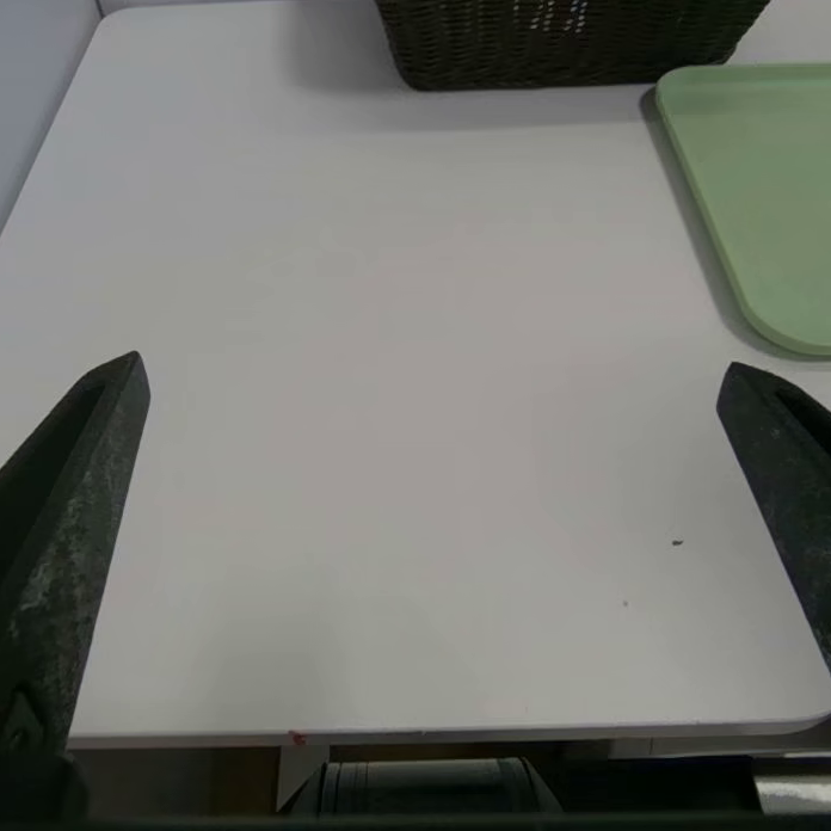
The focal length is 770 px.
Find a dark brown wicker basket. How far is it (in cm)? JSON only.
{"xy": [492, 29], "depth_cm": 50.0}
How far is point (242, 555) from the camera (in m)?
0.327
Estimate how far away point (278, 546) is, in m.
0.330
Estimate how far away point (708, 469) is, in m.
0.342
